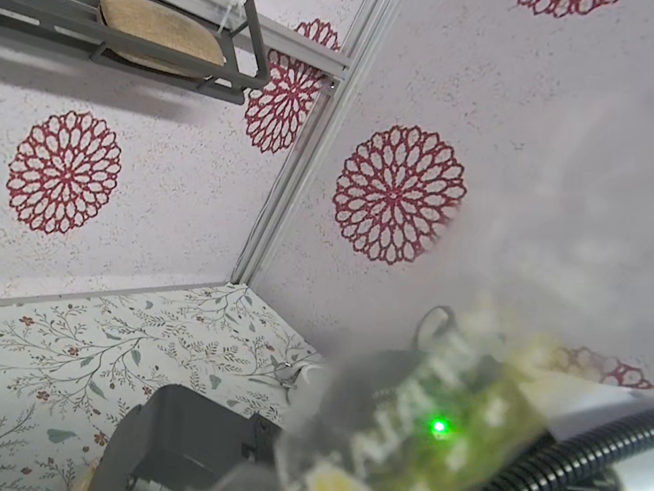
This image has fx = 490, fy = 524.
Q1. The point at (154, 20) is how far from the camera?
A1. Roughly 47.0 cm.

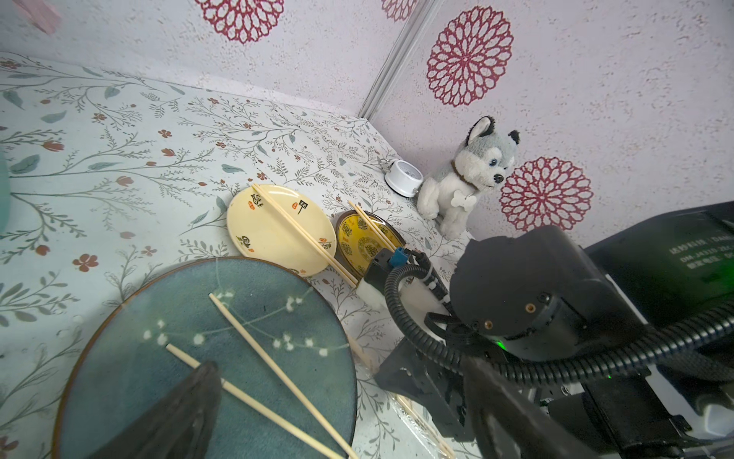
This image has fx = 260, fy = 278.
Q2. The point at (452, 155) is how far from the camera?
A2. Roughly 71.2 cm.

